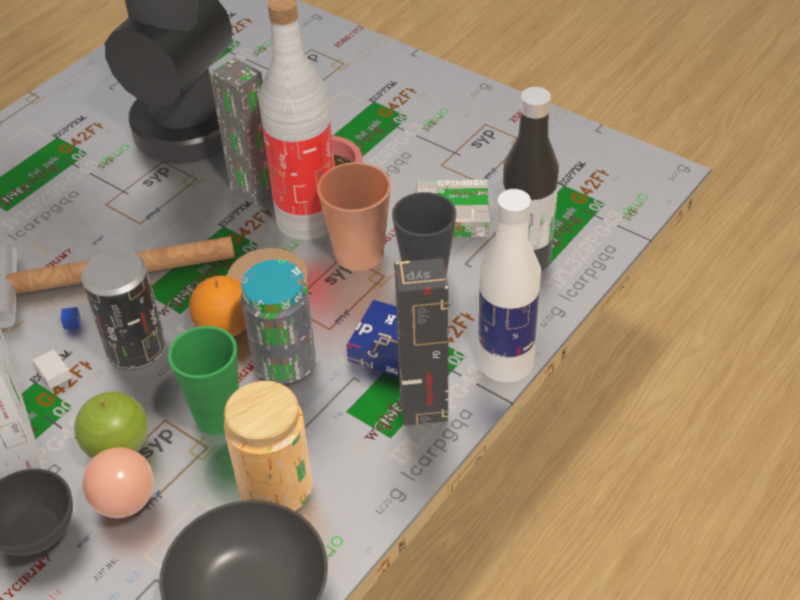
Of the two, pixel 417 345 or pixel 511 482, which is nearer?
pixel 417 345

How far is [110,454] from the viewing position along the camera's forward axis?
111.4 centimetres

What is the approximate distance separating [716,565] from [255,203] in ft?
3.552

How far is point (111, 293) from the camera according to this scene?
118.3cm

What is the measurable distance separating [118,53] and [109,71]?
23.9cm

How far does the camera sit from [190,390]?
114.5cm

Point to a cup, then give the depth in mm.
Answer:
(424, 220), 1335 mm

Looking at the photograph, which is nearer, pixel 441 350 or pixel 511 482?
pixel 441 350

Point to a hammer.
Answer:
(73, 270)

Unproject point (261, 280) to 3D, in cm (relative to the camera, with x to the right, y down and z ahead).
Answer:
(-13.8, -1.9, 117.6)

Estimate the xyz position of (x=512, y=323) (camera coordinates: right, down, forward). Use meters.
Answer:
(0.112, 0.023, 1.175)

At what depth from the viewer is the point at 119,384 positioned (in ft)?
4.123

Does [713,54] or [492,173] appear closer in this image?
[492,173]

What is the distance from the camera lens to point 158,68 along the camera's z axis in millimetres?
1402

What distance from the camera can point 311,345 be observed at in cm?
123.4

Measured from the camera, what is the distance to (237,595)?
1.076 m

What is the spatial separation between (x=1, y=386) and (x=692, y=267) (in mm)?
1750

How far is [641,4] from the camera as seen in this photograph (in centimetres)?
318.5

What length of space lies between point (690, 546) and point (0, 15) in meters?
2.342
